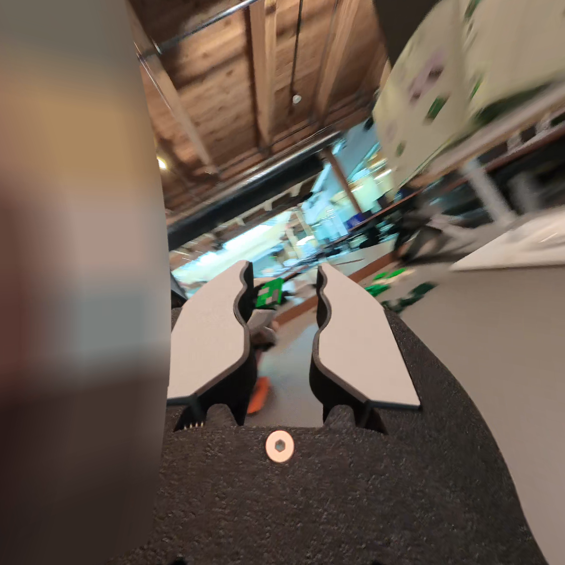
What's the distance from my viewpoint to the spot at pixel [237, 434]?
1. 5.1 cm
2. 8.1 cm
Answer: 1
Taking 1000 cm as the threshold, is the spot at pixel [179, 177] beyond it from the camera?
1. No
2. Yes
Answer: 1
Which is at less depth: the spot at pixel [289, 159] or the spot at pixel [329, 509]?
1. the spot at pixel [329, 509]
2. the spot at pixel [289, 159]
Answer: 1
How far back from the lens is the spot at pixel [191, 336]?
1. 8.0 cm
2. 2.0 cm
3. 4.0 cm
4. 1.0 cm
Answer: 1
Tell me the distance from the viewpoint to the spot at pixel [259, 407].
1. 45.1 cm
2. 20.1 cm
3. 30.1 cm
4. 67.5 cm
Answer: 3
